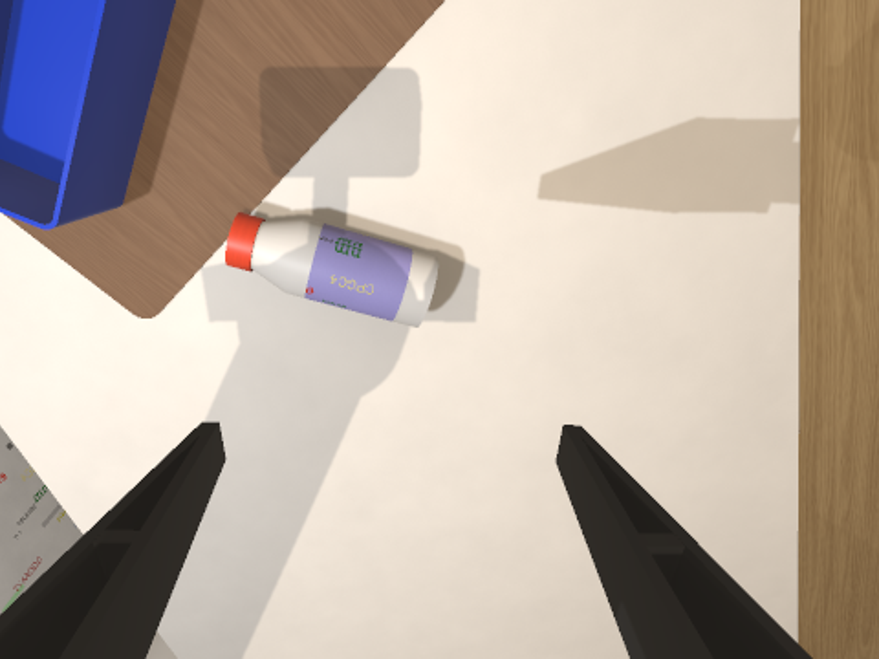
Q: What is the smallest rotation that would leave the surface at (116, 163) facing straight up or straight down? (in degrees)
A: 90
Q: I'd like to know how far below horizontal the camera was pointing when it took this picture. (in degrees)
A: 66
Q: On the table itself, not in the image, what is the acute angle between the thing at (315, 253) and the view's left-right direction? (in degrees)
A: 19
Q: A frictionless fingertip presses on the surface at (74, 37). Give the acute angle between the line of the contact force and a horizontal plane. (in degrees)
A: 90
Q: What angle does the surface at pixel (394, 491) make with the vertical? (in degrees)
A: 90
